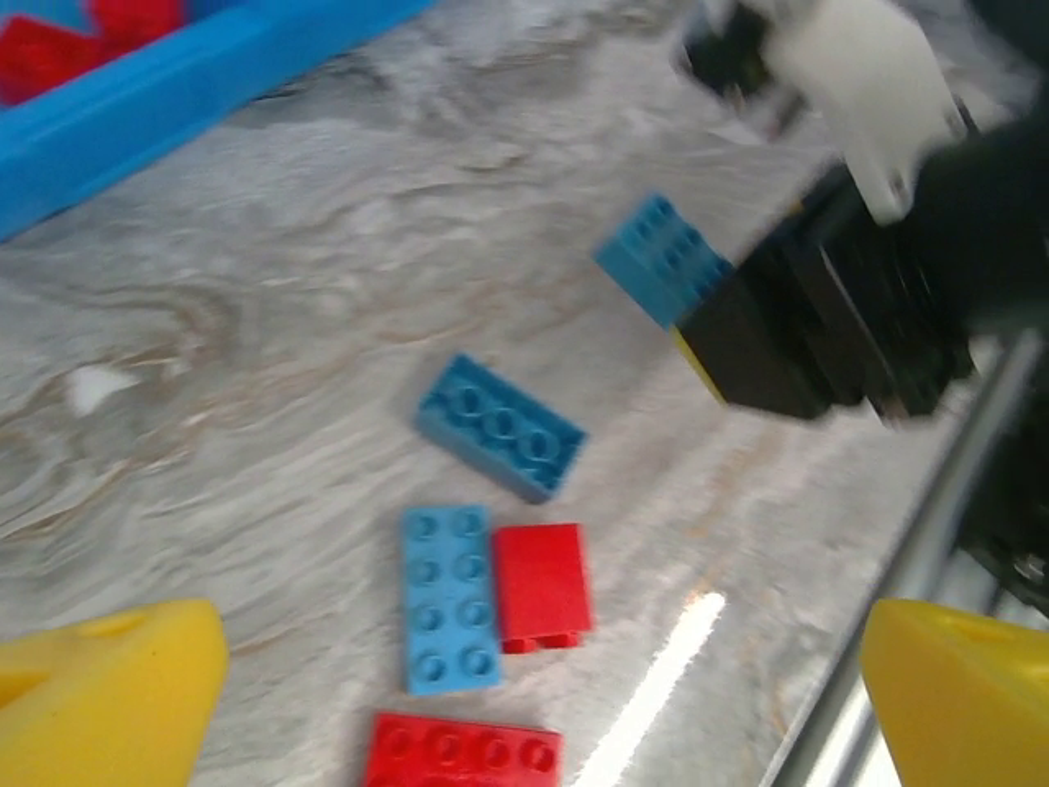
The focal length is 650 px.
In OpenGL-style texture coordinates with v = 0 at the bottom of the image, which has the greater v, the blue lego at [476, 413] or the red lego at [541, 573]?
the blue lego
Which has less clearance from the photo's top edge, the blue lego at [476, 413] or the red lego at [541, 573]?
the blue lego
